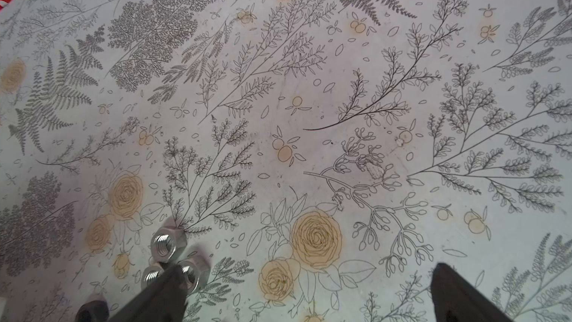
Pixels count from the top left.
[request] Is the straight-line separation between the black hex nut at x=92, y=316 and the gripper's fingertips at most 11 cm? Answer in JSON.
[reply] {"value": false}
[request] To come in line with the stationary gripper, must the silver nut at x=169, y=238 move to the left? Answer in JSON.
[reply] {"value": false}
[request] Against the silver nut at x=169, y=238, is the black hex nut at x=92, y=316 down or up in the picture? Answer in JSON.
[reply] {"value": "down"}
